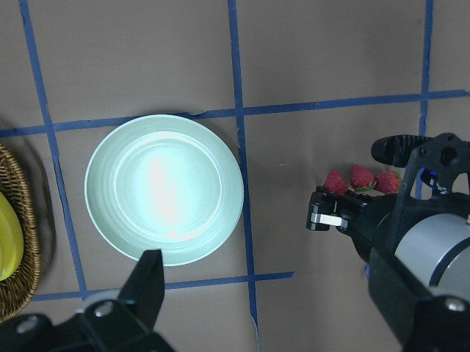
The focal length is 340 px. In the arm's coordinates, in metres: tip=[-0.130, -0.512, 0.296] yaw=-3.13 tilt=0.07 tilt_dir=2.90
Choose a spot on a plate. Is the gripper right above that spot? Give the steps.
Plate: pixel (164, 183)
Where the gripper would land: (239, 154)
Offset right in the image ≈ -0.099 m
Offset up in the image ≈ -0.035 m
Image right, in the arm's axes = (cos(yaw), sin(yaw)) = (cos(-3.13), sin(-3.13)) = (-1.000, -0.012)
Image up, in the arm's axes = (-sin(yaw), cos(yaw)) = (0.012, -1.000)
Move = offset right × image right + offset up × image up = -0.099 × (-1.000, -0.012) + (-0.035) × (0.012, -1.000) = (0.099, 0.036) m
New position = tip + move = (-0.130, -0.512) + (0.099, 0.036) = (-0.031, -0.476) m
Distance to move = √(0.099² + 0.036²) = 0.105 m
Lined up (within 0.02 m)? 0.105 ≥ 0.02, so no
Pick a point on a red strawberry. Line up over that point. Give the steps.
Red strawberry: pixel (335, 183)
Where the gripper would land: (239, 154)
Offset right in the image ≈ 0.121 m
Offset up in the image ≈ -0.036 m
Image right, in the arm's axes = (cos(yaw), sin(yaw)) = (cos(-3.13), sin(-3.13)) = (-1.000, -0.012)
Image up, in the arm's axes = (-sin(yaw), cos(yaw)) = (0.012, -1.000)
Move = offset right × image right + offset up × image up = 0.121 × (-1.000, -0.012) + (-0.036) × (0.012, -1.000) = (-0.121, 0.035) m
New position = tip + move = (-0.130, -0.512) + (-0.121, 0.035) = (-0.251, -0.477) m
Distance to move = √((-0.121)² + 0.035²) = 0.126 m
Already lined up (within 0.02 m)? 0.126 ≥ 0.02, so no
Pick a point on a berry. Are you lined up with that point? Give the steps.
Berry: pixel (363, 179)
Where the gripper would land: (239, 154)
Offset right in the image ≈ 0.155 m
Offset up in the image ≈ -0.031 m
Image right, in the arm's axes = (cos(yaw), sin(yaw)) = (cos(-3.13), sin(-3.13)) = (-1.000, -0.012)
Image up, in the arm's axes = (-sin(yaw), cos(yaw)) = (0.012, -1.000)
Move = offset right × image right + offset up × image up = 0.155 × (-1.000, -0.012) + (-0.031) × (0.012, -1.000) = (-0.155, 0.029) m
New position = tip + move = (-0.130, -0.512) + (-0.155, 0.029) = (-0.285, -0.483) m
Distance to move = √((-0.155)² + 0.029²) = 0.158 m
Lined up (within 0.02 m)? 0.158 ≥ 0.02, so no
